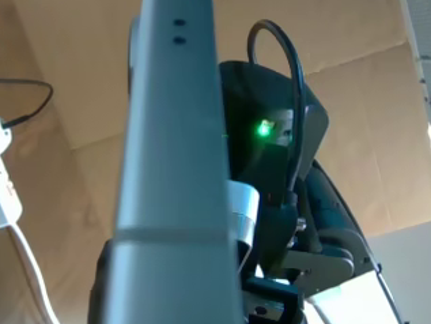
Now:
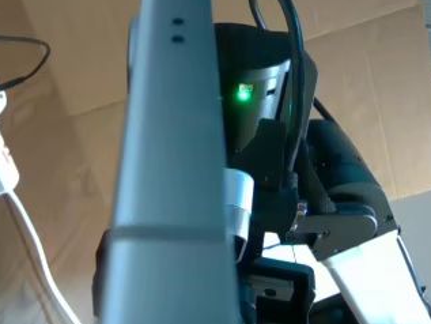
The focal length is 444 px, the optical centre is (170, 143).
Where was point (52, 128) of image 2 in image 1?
[55, 161]
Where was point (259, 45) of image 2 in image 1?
moved
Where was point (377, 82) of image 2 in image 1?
[369, 116]
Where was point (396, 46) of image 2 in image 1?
[387, 83]
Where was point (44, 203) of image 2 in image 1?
[45, 235]
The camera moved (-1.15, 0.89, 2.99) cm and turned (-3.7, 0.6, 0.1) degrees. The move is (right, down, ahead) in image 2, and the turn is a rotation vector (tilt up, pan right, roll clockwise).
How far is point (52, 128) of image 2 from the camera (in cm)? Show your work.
Match in image 1: (55, 161)
Lens distortion: small
Without the rotation = (55, 161) rotated by (3.7, -0.6, -0.1) degrees = (50, 133)
Shift in y = 133 − 128 = 5 px, too small to triangulate
Depth by eye ≈ 88.7 cm
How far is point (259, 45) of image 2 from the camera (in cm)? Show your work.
Match in image 1: it moved, so can't triangulate
Depth by eye ≈ 23.6 cm
